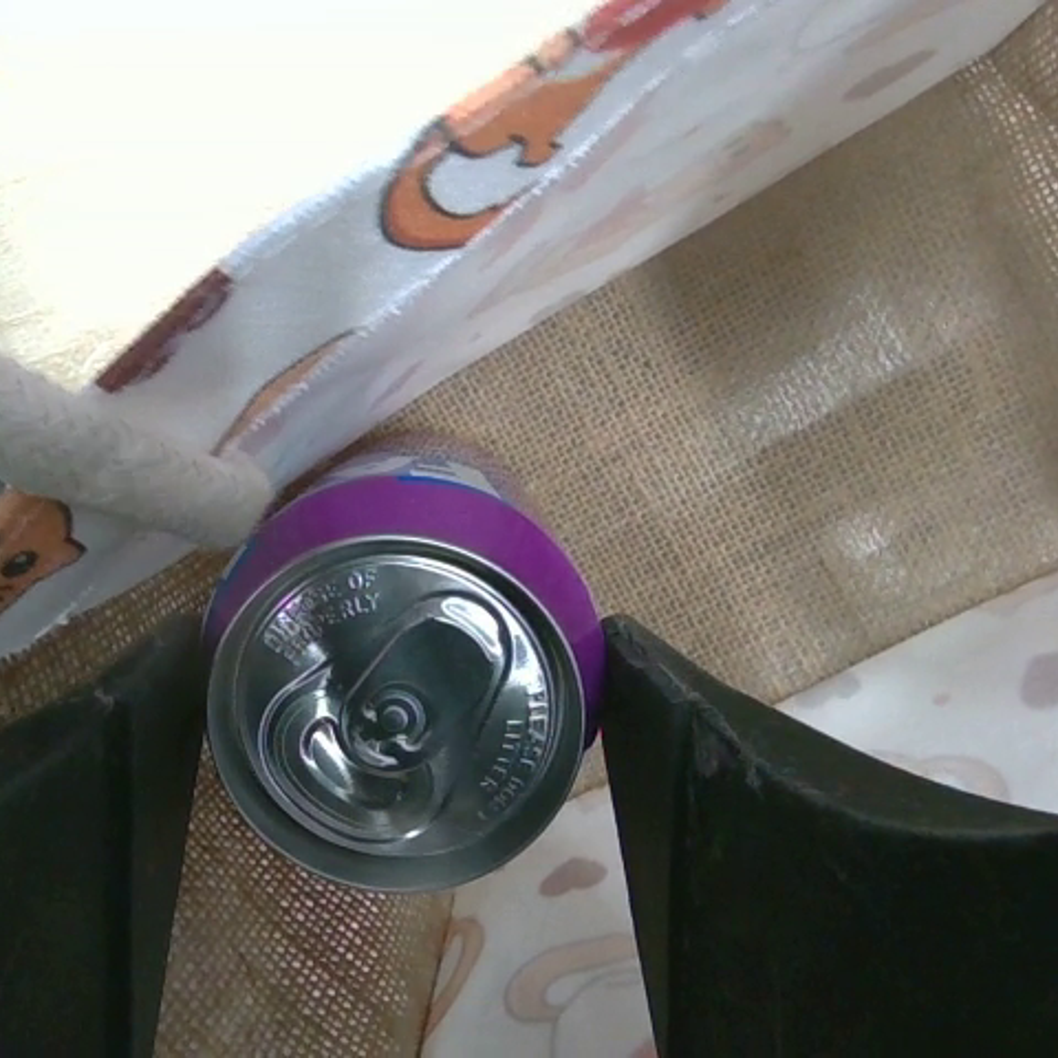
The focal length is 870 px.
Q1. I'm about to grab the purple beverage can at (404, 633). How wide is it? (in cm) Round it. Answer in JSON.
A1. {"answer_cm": 6}

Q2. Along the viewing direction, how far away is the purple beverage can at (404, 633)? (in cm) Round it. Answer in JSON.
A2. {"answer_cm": 12}

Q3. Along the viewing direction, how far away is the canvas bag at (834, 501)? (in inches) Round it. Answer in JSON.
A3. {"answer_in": 9}

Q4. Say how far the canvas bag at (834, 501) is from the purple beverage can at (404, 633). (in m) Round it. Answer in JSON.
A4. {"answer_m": 0.15}

